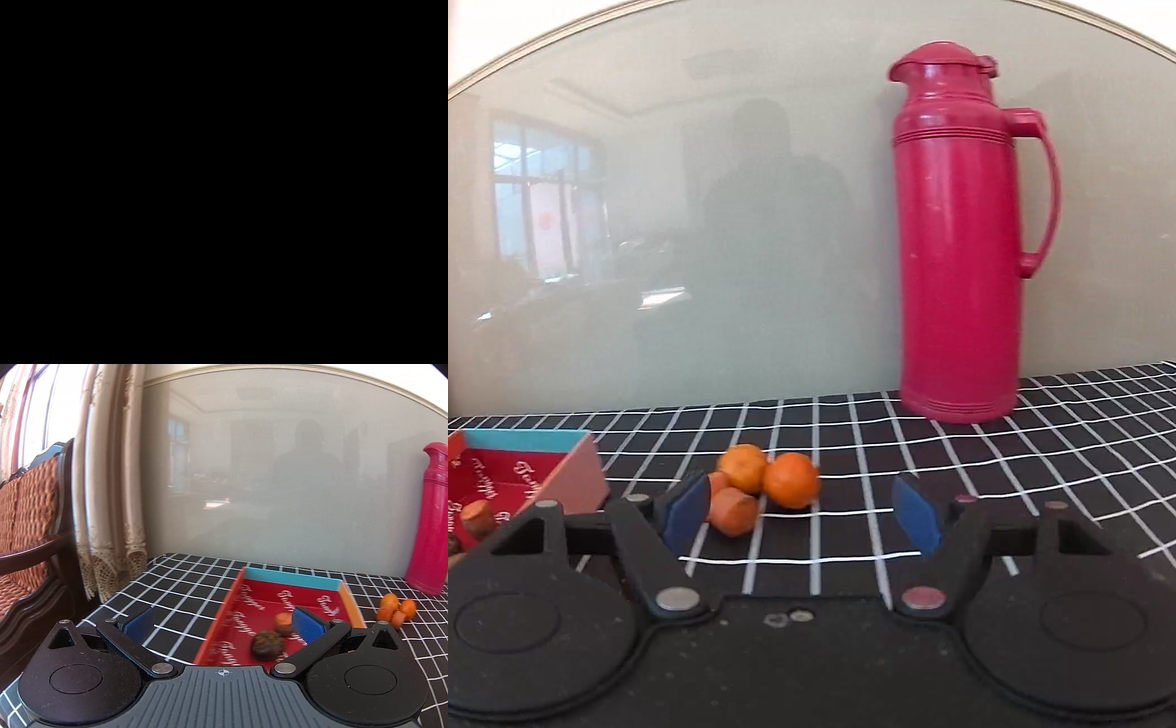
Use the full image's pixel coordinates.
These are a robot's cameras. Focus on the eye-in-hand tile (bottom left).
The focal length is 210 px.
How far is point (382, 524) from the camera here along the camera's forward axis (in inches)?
16.74

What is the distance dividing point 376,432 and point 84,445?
0.752 metres

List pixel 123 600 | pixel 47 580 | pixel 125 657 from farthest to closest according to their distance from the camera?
1. pixel 47 580
2. pixel 123 600
3. pixel 125 657

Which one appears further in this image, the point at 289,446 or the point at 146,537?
the point at 146,537

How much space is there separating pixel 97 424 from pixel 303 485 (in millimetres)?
545

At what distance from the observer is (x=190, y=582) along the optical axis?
0.402 m

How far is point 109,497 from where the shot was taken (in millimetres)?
485

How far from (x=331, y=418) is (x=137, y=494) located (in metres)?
0.541

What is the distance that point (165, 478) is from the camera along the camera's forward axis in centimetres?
54.7

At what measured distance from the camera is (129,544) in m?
0.546

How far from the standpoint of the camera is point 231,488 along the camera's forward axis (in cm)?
51.0

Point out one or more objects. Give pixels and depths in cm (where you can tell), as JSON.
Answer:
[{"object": "red box", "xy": [252, 607], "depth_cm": 32.3}, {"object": "curtain", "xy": [109, 476], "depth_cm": 46.4}, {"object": "wooden armchair", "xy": [31, 521]}, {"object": "dark brown fruit", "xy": [267, 644], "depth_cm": 21.5}]

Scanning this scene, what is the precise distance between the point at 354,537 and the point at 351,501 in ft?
0.302

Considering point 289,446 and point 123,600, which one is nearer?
point 123,600

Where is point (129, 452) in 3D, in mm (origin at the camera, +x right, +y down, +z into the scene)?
(-248, -274, 458)

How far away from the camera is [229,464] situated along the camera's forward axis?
490mm

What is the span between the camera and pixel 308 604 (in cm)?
32.3

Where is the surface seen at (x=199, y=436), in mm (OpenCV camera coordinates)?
(-65, -320, 483)
